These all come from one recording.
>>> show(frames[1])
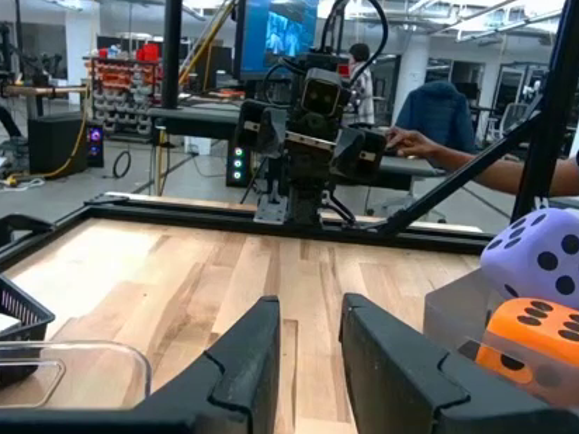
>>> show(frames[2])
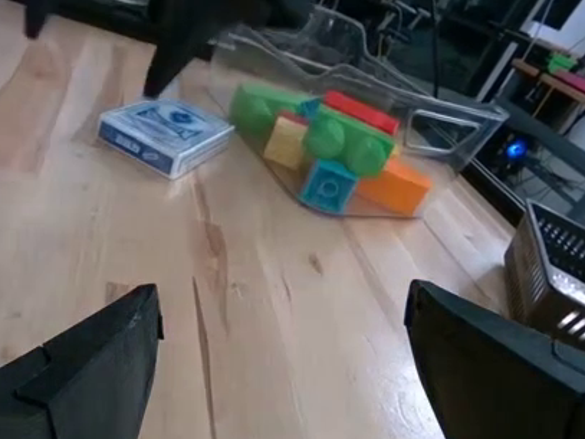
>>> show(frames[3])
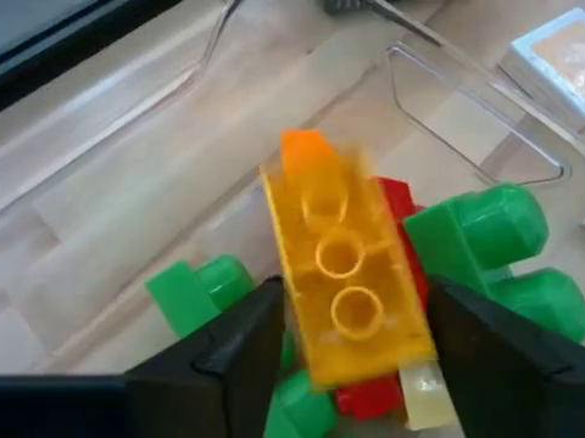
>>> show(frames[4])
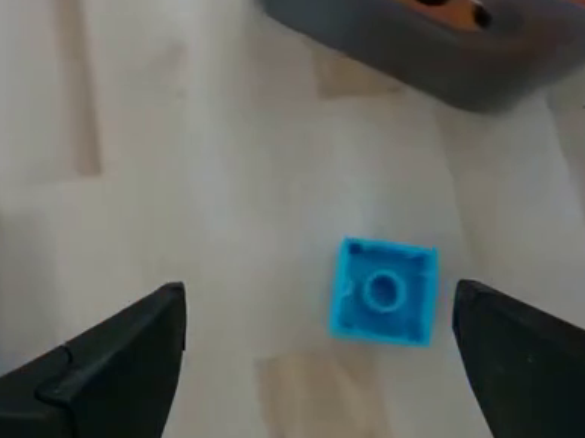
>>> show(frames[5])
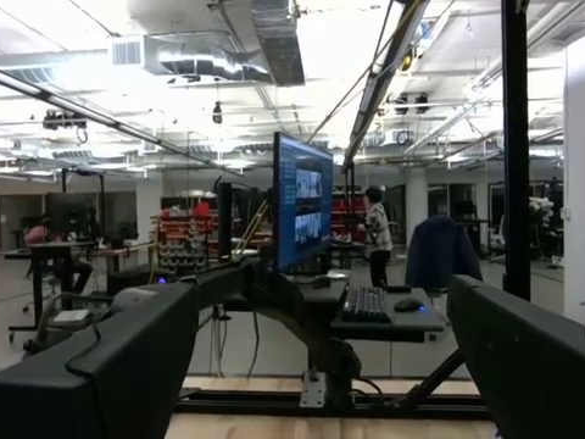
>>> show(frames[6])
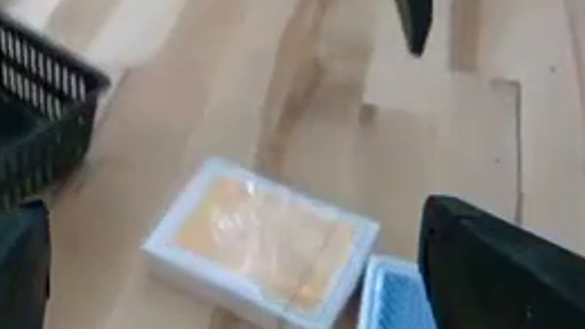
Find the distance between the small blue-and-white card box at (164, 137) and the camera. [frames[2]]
1 foot
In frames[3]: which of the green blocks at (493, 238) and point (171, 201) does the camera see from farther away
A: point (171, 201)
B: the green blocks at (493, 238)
A
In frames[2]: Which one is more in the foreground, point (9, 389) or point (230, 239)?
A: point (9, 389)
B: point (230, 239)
A
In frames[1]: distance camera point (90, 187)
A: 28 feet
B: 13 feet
B
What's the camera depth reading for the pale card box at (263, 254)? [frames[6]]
1 foot
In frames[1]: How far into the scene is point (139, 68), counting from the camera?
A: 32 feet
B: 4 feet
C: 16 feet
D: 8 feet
C
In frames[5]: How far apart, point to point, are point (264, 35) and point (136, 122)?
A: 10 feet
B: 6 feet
A
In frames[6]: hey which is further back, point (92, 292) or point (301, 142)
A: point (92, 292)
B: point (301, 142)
B
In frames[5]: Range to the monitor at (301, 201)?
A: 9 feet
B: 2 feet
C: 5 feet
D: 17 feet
C
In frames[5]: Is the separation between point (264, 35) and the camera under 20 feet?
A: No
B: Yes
B
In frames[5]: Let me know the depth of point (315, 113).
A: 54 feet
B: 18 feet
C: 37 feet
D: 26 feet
B
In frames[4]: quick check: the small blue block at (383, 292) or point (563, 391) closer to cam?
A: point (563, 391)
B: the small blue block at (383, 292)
A
